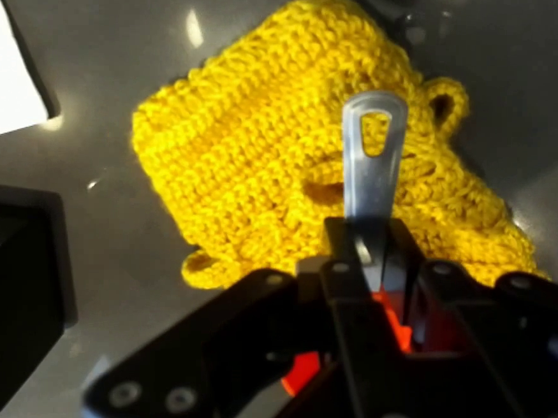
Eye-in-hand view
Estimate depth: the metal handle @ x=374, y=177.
5.7 inches.
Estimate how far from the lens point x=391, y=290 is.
6.0 inches.
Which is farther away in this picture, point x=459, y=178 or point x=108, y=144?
Point x=108, y=144.
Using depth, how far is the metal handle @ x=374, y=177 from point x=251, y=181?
4.2 inches.
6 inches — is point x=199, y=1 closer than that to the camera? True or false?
False.
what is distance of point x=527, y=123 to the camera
9.0 inches.
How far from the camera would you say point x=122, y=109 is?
10.2 inches.
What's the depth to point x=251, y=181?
9.5 inches.
